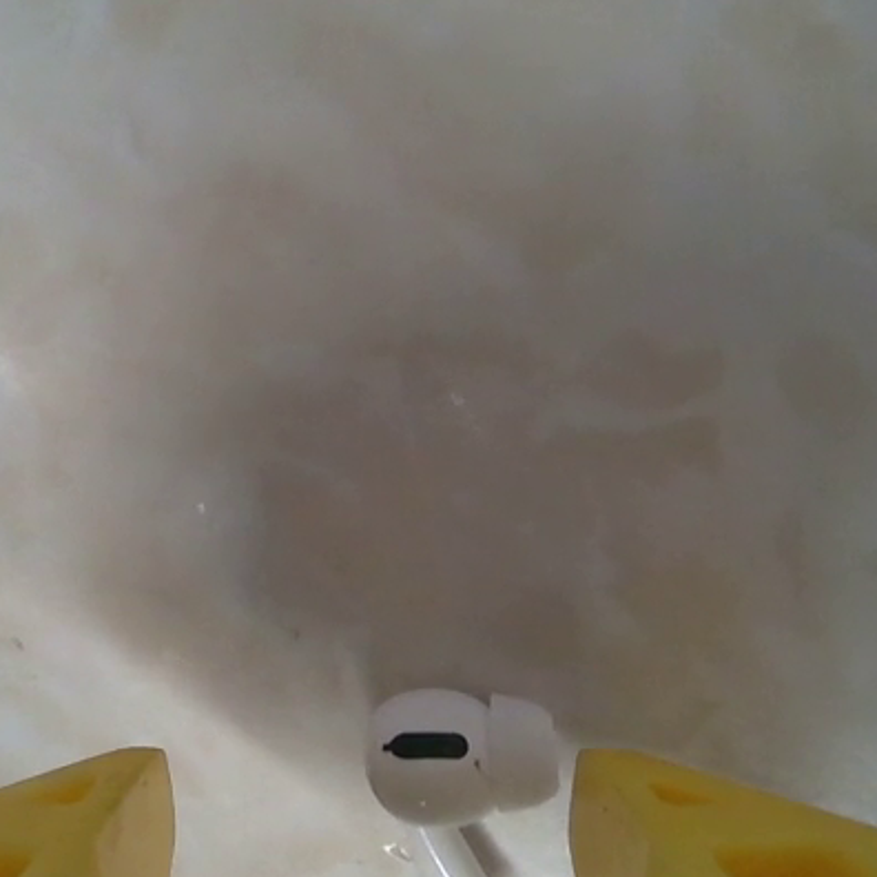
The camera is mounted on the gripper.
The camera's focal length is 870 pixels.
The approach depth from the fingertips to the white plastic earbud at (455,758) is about 0.005 metres.
